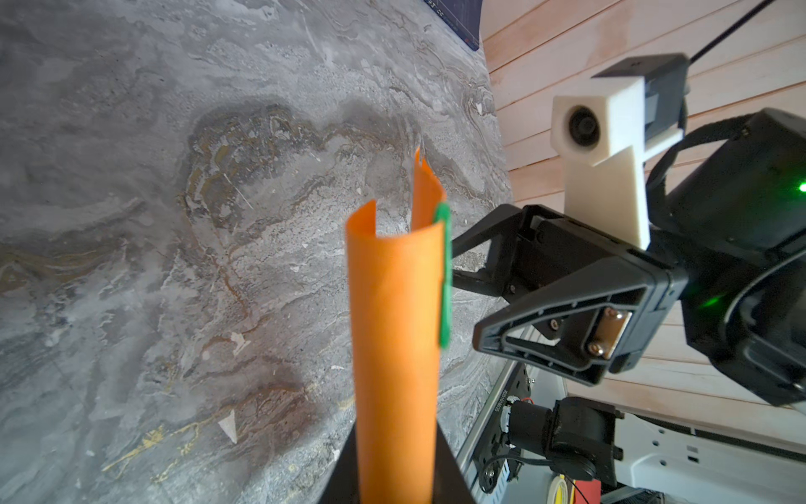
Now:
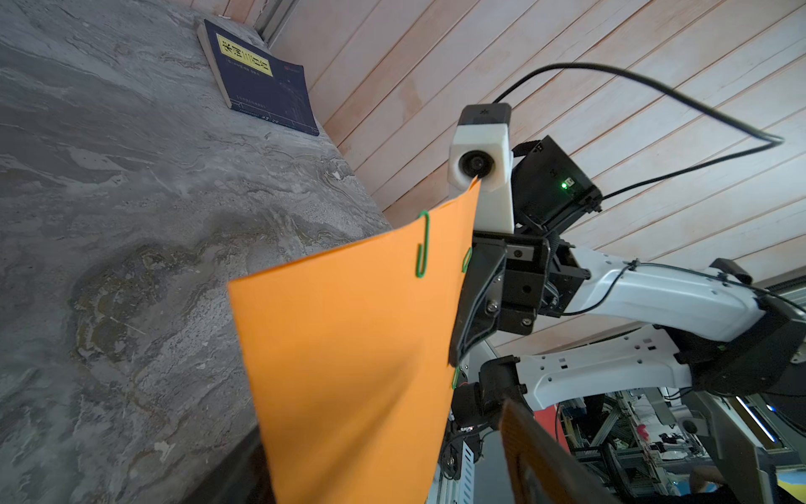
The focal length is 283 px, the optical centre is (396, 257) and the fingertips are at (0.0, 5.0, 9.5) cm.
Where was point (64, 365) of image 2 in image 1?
[169, 208]
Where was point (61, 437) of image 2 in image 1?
[149, 287]
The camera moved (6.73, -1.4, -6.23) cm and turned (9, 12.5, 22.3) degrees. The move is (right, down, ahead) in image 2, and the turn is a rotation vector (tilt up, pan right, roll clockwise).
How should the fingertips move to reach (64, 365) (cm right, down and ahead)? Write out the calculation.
Match in image 1: (169, 208)
Lens distortion: small, but non-square pixels can throw off triangulation
Depth ~ 19.0 cm
Right of the camera ~ -22.4 cm
Down from the camera ~ 6.8 cm
From the fingertips = (right, down, depth) - fingertips = (-22.4, 6.8, 19.0) - (0.0, 5.0, 9.5) = (-22.4, 1.8, 9.5) cm
If I closed now, would that point be between the fingertips? no
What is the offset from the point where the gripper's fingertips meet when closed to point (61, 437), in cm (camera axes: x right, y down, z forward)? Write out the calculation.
Match in image 1: (149, 287)
Lens distortion: small, but non-square pixels can throw off triangulation
Depth ~ 17.6 cm
Right of the camera ~ -21.0 cm
Down from the camera ~ 10.5 cm
From the fingertips = (right, down, depth) - fingertips = (-21.0, 10.5, 17.6) - (0.0, 5.0, 9.5) = (-21.0, 5.5, 8.1) cm
If I closed now, would that point be between the fingertips? no
